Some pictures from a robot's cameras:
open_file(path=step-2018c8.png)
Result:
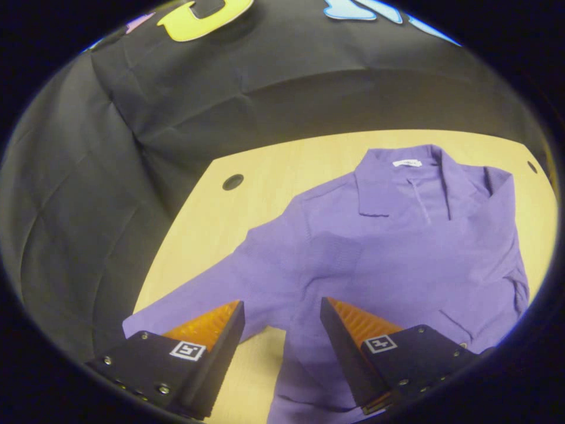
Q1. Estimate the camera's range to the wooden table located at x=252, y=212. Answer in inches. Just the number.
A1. 13.9

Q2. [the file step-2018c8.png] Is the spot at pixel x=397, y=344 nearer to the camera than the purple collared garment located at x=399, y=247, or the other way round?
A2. spot at pixel x=397, y=344

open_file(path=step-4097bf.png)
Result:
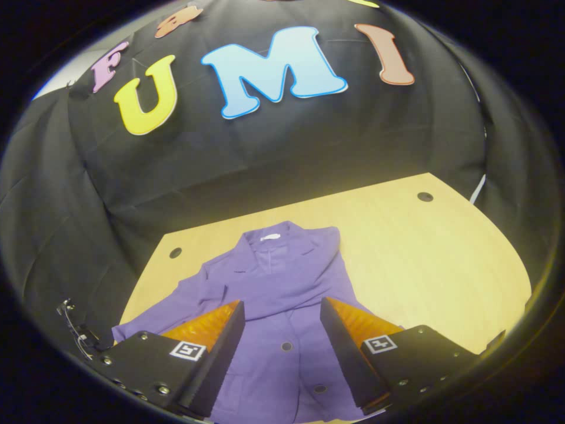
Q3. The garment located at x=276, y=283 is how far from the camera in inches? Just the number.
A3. 14.4

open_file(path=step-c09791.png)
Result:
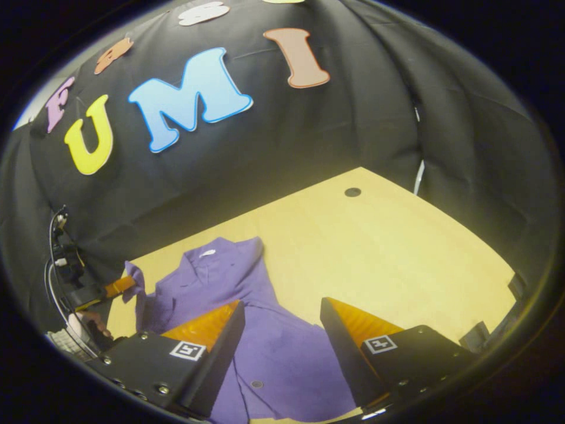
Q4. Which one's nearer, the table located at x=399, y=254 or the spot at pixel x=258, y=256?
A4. table located at x=399, y=254

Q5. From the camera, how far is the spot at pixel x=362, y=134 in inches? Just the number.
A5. 23.7

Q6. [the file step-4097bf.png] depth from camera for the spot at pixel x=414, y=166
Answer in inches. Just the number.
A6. 22.1

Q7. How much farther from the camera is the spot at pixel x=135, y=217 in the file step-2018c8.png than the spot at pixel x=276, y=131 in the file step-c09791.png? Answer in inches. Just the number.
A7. 10.8

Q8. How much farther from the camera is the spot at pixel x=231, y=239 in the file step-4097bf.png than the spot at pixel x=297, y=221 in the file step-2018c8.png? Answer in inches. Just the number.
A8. 12.1

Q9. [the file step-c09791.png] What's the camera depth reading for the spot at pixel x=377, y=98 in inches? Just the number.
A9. 20.3

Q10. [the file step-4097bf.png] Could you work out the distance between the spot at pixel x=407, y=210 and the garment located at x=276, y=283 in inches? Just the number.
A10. 16.2

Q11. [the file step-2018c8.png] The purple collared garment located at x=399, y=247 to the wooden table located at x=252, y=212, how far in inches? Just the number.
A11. 10.0

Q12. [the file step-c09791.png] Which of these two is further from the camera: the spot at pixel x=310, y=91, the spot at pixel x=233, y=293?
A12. spot at pixel x=310, y=91

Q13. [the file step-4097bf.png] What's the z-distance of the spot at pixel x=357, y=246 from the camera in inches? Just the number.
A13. 16.3

